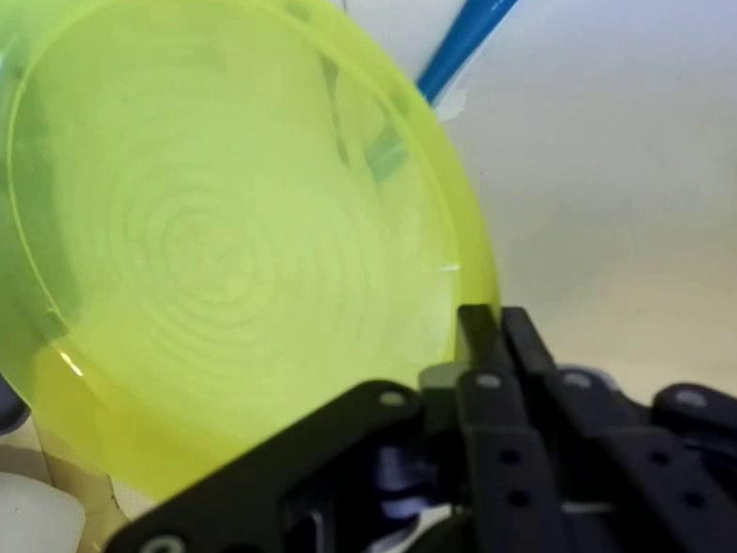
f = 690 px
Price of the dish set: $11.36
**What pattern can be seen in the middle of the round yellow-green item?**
It has a pattern of concentric rings.

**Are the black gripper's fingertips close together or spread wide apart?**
The fingertips are close together, at the edge of the round item.

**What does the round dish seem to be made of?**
It seems to be made of translucent plastic.

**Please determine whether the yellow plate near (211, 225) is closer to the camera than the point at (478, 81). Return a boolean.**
true

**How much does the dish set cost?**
The dish set costs $11.36.

